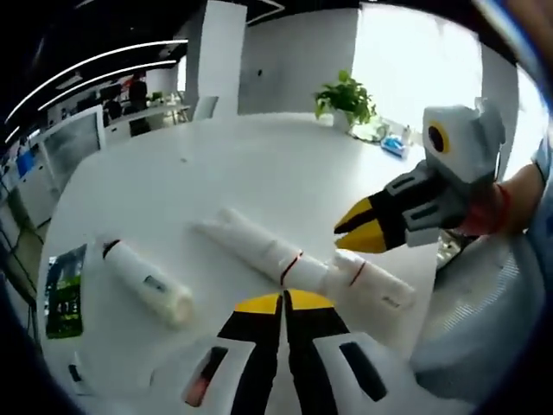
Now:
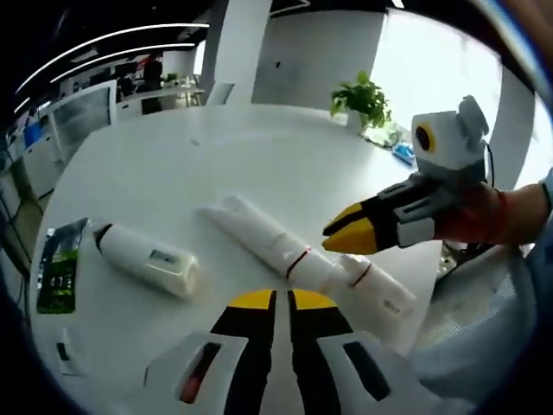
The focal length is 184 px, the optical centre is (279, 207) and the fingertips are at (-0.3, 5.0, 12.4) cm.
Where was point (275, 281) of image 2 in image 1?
[270, 288]
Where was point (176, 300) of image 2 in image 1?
[169, 326]
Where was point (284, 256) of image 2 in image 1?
[278, 263]
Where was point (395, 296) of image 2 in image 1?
[393, 291]
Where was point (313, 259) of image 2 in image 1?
[305, 264]
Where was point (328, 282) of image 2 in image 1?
[324, 284]
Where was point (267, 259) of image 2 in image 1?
[261, 268]
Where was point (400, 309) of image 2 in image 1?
[400, 303]
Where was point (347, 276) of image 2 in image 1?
[342, 276]
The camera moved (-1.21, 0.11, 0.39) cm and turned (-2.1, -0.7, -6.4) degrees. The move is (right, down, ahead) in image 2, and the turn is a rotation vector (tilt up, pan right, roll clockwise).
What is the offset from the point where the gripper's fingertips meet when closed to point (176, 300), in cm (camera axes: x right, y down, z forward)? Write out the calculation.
In image 1: (169, 326)
Lens distortion: large, but it has little effect on this depth
Without the rotation = (169, 326) rotated by (2.1, 0.7, 6.4) degrees = (163, 303)
Disparity in x = 163 - 176 = -13 px
Pixels from centre = 163 - 279 = -116 px
Depth = (focal length * move right - pixels from centre * move ahead) / disparity = (184 * (-1.21) - (-116) * 0.39) / (-13) = (-222.64 - (-45.24)) / (-13) = -177.4 / (-13) = 13.6 cm
Right of the camera ≈ -9.6 cm
Down from the camera ≈ 8.7 cm
Offset = (right, down, depth) - fingertips = (-9.6, 8.7, 13.6) - (-0.3, 5.0, 12.4) = (-9.3, 3.7, 1.2) cm
Would closing now pinch that exact spot? no
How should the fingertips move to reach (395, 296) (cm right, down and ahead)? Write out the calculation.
In image 1: (393, 291)
Lens distortion: too large to triangulate
Depth by eye ≈ 16.3 cm
Right of the camera ≈ 13.4 cm
Down from the camera ≈ 10.3 cm
Offset = (right, down, depth) - fingertips = (13.4, 10.3, 16.3) - (-0.3, 5.0, 12.4) = (13.7, 5.3, 3.9) cm
Would closing now pinch that exact spot? no
